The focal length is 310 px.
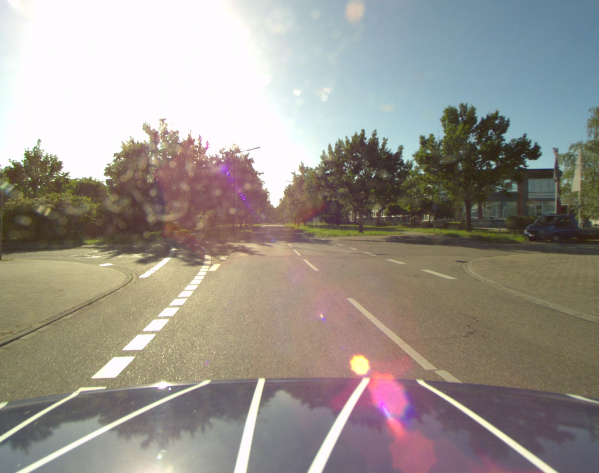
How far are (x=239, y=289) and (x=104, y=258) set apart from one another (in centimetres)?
999

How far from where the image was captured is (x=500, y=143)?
29557mm

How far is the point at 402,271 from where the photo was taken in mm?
11059

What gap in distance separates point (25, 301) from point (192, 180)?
32.0 m

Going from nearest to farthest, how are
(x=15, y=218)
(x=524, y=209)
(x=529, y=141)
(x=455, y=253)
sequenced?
1. (x=455, y=253)
2. (x=15, y=218)
3. (x=529, y=141)
4. (x=524, y=209)

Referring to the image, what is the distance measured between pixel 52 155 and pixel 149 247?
21258 millimetres

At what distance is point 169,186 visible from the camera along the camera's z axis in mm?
34361

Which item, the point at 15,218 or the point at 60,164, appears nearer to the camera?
the point at 15,218

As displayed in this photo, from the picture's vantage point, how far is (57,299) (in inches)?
249

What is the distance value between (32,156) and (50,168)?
215 centimetres

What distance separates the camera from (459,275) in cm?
1051

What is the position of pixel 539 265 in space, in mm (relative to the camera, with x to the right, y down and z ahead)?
(8594, 1032, 12556)

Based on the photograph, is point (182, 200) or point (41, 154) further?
point (182, 200)

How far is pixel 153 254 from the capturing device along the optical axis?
1527 cm

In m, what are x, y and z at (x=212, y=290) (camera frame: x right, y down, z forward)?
(-2.26, 1.36, 7.63)

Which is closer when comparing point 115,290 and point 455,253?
point 115,290

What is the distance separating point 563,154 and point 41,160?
182 ft

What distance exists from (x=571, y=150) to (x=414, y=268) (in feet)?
123

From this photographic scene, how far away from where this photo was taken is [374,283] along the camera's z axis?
889cm

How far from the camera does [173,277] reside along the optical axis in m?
9.36

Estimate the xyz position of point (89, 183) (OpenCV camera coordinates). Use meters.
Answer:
(-27.61, -6.84, 36.78)

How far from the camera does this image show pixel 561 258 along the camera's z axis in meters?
15.5

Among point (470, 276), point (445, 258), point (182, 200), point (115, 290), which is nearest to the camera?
point (115, 290)
